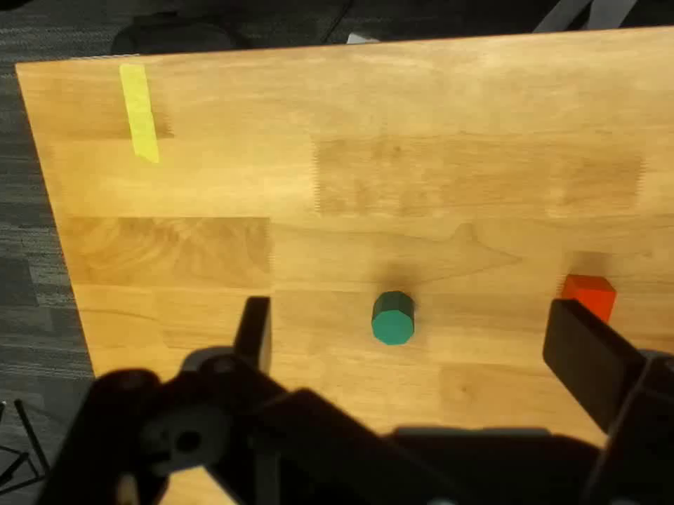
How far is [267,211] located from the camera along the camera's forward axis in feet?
1.597

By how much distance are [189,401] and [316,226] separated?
38.2cm

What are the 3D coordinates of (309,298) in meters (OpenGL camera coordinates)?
(-0.028, -0.046, -0.517)

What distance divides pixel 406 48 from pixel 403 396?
34.2cm

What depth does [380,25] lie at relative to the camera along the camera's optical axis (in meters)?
1.098

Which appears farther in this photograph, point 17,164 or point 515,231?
point 17,164

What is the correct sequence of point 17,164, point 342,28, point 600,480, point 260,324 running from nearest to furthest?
point 600,480 → point 260,324 → point 342,28 → point 17,164

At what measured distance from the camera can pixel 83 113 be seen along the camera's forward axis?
0.472m

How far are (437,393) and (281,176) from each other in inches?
10.85

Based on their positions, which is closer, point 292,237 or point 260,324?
point 260,324

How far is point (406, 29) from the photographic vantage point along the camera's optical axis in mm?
1094

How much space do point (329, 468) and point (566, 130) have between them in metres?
0.418

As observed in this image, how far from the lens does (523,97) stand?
1.388ft

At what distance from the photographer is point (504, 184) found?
0.451m

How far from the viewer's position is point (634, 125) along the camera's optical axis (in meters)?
0.422

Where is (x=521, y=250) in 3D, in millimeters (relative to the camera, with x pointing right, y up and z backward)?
(165, 2, -471)

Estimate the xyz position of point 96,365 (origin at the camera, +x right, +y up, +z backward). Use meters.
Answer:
(-0.280, -0.132, -0.585)

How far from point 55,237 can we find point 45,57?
475 millimetres

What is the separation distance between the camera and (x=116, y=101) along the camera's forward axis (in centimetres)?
46.4

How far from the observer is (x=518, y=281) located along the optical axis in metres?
0.483

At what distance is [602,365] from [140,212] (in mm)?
459

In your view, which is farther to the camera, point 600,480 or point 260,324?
point 260,324

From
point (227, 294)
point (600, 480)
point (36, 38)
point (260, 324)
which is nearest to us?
point (600, 480)
